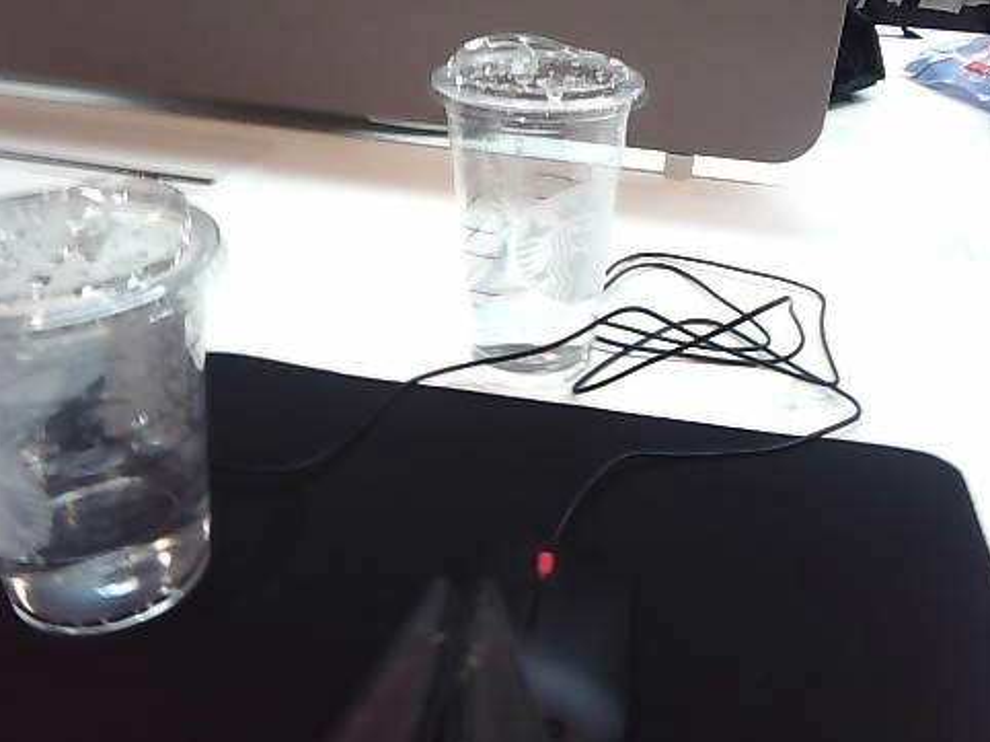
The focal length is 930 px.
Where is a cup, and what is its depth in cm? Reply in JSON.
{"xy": [60, 403], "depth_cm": 25.9}
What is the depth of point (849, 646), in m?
0.308
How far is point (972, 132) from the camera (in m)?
0.862
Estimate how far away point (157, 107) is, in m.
0.819
